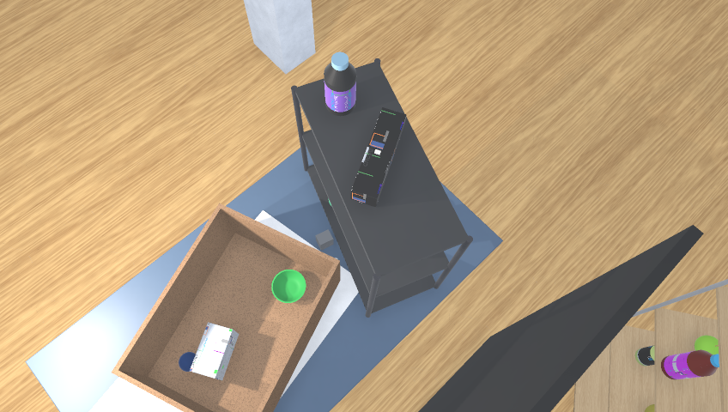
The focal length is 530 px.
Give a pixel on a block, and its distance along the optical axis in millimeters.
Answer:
(324, 239), 1279 millimeters

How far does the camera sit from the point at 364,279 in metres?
1.09

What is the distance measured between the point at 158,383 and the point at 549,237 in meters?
1.57

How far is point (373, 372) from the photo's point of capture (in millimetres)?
1912

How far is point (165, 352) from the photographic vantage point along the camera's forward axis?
47.47 inches

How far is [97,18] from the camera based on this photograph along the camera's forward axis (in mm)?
2459

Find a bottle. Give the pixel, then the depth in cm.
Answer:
[340, 85], 94.0 cm

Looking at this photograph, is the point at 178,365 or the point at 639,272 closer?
the point at 639,272

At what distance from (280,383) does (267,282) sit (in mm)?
271

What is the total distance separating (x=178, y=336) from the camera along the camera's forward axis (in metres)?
1.22

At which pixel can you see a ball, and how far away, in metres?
(186,360), 1.160 metres

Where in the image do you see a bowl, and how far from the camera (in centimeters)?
(288, 286), 126.9 centimeters

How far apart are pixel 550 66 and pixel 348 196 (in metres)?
1.84

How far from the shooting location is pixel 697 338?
1435 mm

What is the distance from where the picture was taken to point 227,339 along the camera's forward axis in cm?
115.1

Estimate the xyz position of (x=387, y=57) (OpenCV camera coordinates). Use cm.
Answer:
(10.9, -69.0, 243.4)

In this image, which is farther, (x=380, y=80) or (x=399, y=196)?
(x=380, y=80)

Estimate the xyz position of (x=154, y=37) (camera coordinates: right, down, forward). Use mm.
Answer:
(-966, -780, 2430)

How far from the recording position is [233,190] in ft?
7.08

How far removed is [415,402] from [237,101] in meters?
1.45

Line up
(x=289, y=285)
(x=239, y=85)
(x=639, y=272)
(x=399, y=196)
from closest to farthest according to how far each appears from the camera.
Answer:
1. (x=639, y=272)
2. (x=399, y=196)
3. (x=289, y=285)
4. (x=239, y=85)
